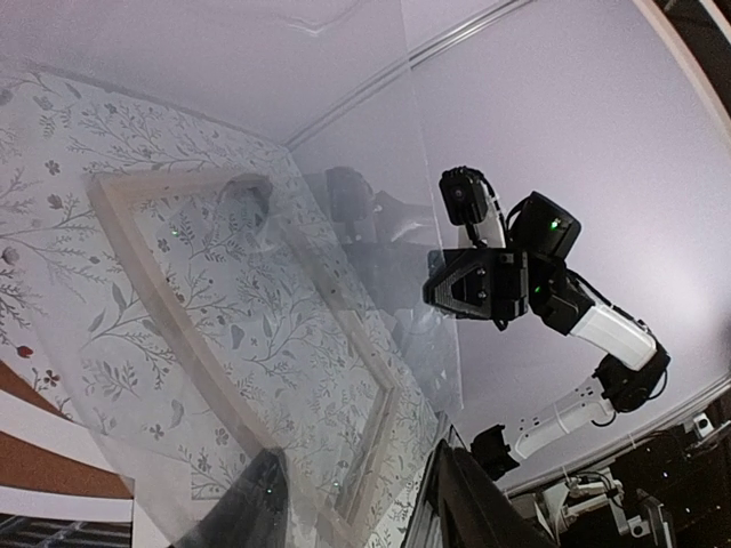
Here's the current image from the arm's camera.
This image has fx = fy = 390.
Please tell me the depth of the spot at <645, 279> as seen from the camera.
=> Seen from the camera, the spot at <645, 279> lies at a depth of 0.701 m.
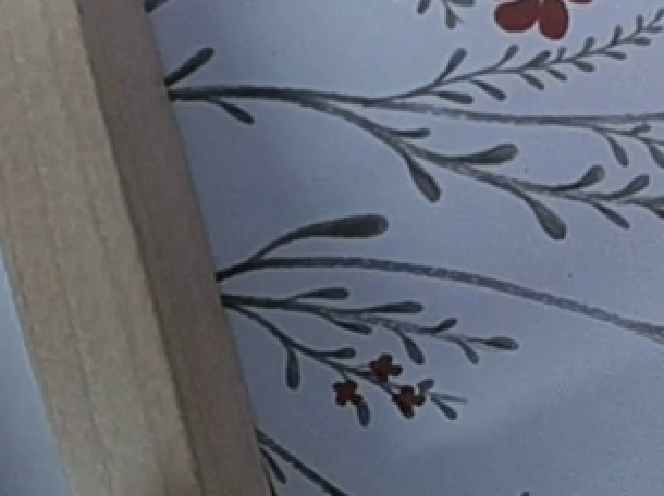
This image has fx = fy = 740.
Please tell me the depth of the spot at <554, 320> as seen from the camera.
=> Seen from the camera, the spot at <554, 320> lies at a depth of 0.100 m.
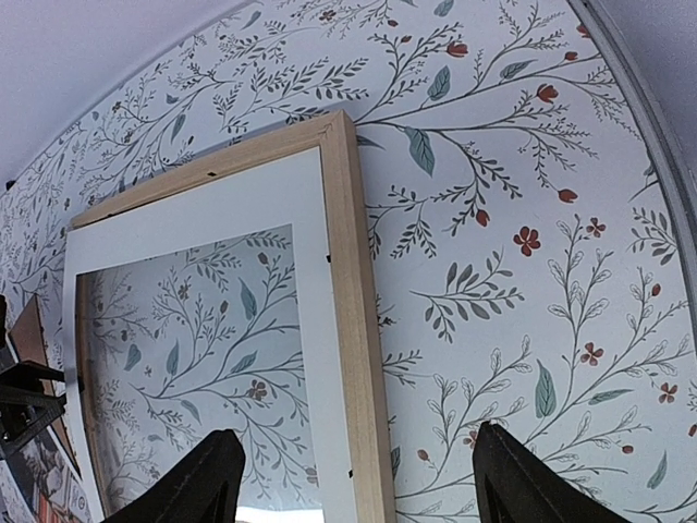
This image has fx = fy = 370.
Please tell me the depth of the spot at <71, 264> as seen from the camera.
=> Seen from the camera, the spot at <71, 264> lies at a depth of 0.327 m.
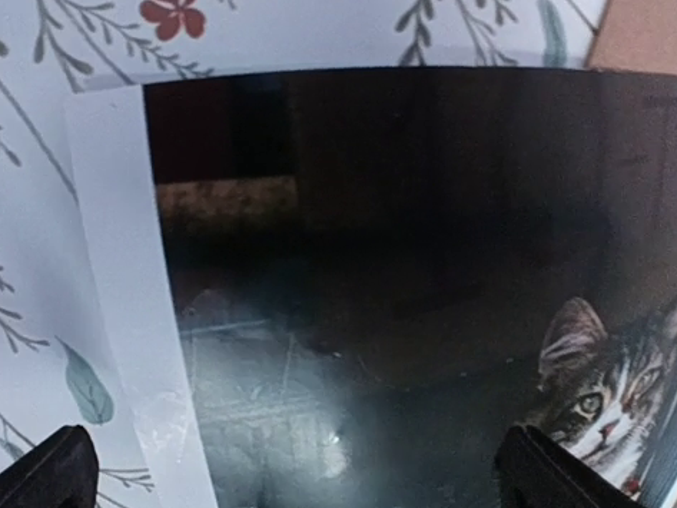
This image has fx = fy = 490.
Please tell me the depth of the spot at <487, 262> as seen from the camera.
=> Seen from the camera, the spot at <487, 262> lies at a depth of 0.129 m.
